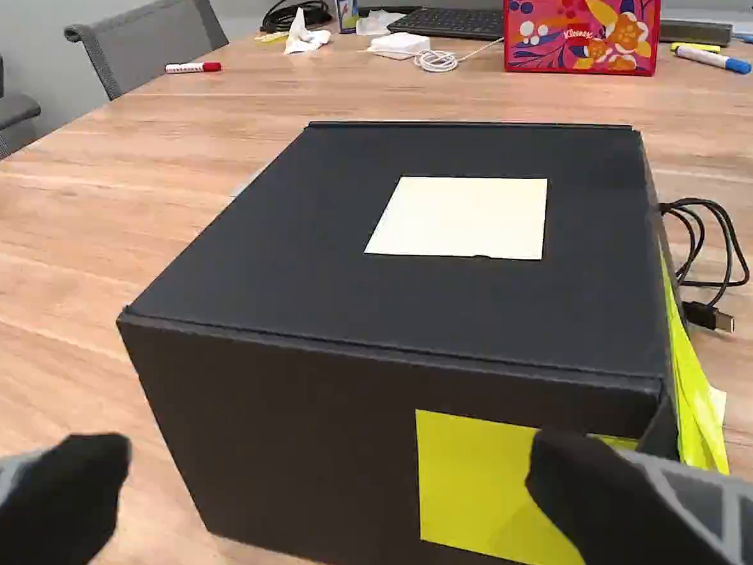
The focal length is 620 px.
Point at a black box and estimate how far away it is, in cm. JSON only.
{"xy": [329, 384], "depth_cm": 23.3}
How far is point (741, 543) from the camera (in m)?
0.071
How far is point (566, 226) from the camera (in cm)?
26.9
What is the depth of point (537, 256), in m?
0.254
